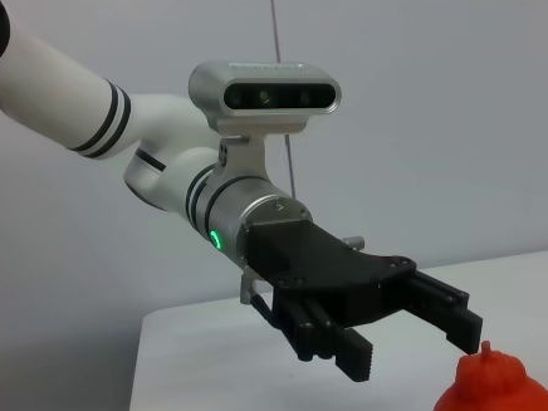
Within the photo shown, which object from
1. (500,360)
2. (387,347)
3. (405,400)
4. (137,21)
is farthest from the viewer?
(137,21)

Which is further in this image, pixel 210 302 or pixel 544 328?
pixel 210 302

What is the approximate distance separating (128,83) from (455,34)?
37.3 centimetres

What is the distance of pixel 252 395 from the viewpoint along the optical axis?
59.9 centimetres

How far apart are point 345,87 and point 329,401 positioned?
410mm

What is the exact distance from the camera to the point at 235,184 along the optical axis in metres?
0.51

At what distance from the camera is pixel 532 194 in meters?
0.92

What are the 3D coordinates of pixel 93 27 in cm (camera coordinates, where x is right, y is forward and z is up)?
(-18.8, 81.3, 18.7)

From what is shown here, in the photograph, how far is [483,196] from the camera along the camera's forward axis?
2.986 ft

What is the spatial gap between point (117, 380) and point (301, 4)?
1.538ft

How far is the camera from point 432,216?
2.972ft

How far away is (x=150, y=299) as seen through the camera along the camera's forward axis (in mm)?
869

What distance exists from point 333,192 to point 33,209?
0.33 m

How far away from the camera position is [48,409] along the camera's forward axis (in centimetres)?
87.2

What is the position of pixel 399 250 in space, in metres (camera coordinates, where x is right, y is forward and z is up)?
(0.150, 0.907, -0.055)

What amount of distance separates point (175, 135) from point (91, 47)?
29.6 centimetres

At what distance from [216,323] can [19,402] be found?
0.26 metres

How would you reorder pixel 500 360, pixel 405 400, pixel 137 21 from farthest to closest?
pixel 137 21 → pixel 405 400 → pixel 500 360

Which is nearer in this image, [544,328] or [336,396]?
[336,396]

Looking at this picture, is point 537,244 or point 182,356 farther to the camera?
point 537,244

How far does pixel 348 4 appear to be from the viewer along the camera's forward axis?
0.85 meters

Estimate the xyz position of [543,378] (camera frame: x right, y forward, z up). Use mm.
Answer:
(202, 565, -130)

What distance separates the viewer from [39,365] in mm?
862
